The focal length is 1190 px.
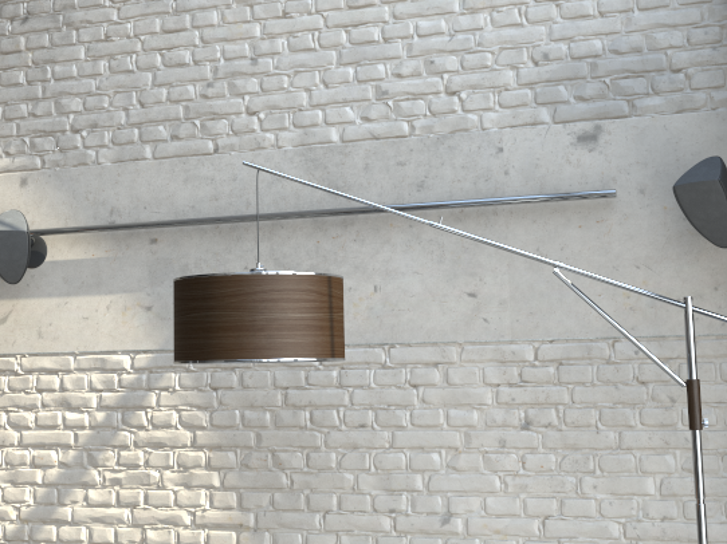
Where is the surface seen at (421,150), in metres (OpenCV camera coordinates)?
(0.22, -0.46, 4.49)

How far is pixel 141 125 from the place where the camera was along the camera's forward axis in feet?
16.0

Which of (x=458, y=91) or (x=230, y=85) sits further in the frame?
(x=230, y=85)

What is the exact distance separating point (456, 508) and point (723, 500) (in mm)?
917

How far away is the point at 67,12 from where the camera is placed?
16.5ft

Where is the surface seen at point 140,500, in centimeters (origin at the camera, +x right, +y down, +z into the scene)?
(-89, 91, 475)

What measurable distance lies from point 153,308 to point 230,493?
0.80 meters

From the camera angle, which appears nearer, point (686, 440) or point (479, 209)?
point (686, 440)

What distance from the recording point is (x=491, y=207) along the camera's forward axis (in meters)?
4.40

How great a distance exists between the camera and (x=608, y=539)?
420 cm

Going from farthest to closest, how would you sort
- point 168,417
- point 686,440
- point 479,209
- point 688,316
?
1. point 168,417
2. point 479,209
3. point 686,440
4. point 688,316

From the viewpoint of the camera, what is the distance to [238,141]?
187 inches

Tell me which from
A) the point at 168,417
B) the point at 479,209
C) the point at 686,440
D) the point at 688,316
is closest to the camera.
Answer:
the point at 688,316

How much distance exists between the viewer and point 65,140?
499 centimetres

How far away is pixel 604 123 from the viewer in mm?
4291

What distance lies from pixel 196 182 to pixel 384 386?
1.13 metres

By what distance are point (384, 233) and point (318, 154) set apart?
417 mm

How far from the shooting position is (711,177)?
385cm

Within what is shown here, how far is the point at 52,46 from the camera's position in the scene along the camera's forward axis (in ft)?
16.6

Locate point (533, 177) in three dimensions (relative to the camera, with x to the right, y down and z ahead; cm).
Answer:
(62, -35, 436)

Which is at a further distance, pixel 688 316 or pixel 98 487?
pixel 98 487

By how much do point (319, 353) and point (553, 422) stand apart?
3.41 feet

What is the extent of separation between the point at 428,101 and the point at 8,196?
74.4 inches
